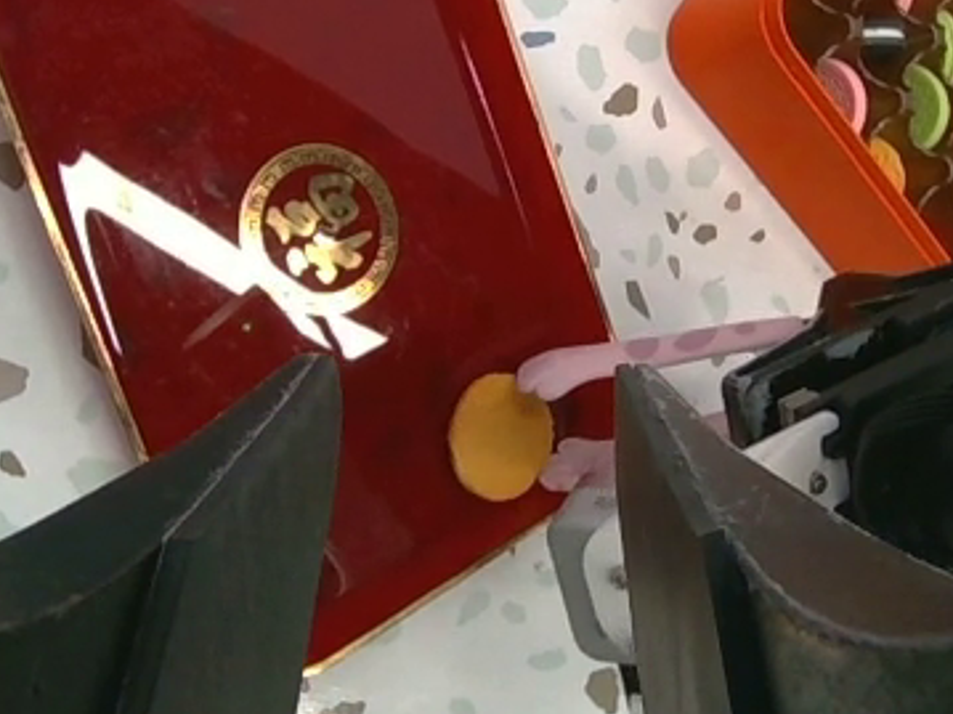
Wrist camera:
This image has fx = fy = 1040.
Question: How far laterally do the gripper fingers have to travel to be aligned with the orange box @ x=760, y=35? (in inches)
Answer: 3.8 right

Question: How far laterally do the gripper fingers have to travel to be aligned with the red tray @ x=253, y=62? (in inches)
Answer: 3.1 left

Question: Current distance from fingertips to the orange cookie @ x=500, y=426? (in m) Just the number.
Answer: 0.215

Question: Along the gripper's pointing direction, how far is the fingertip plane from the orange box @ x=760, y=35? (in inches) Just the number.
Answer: 9.2

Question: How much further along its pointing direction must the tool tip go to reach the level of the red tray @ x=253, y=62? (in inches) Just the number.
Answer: 6.9

